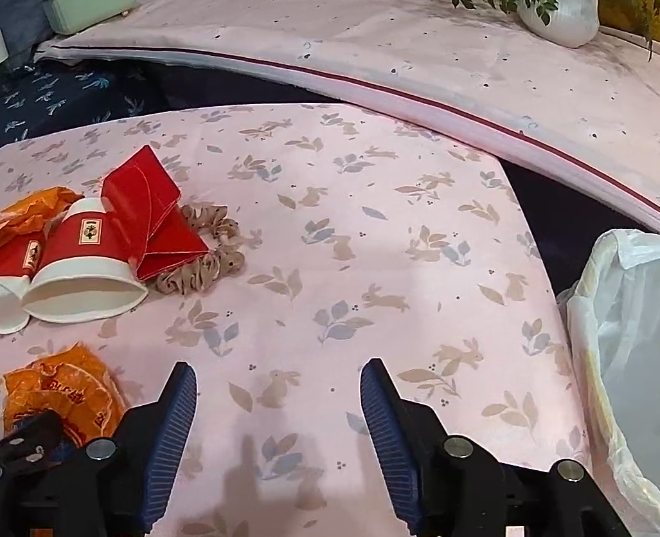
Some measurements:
Could you tell me how far apart pixel (351, 423) and pixel (551, 190) really are (inches)? Return JSON. Answer: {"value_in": 12.0}
How far from the camera would you say pixel (35, 116) is (inches)? Return JSON. Answer: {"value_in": 20.0}
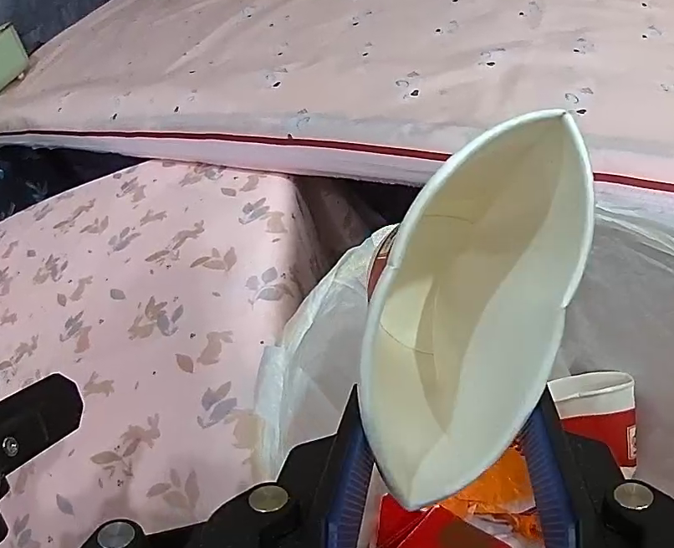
Could you tell me how far apart pixel (117, 432) and pixel (312, 135) really are (inches)? Return JSON. Answer: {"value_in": 9.2}
How far from the camera would you say pixel (128, 260) is (inches)? Return JSON. Answer: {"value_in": 14.9}
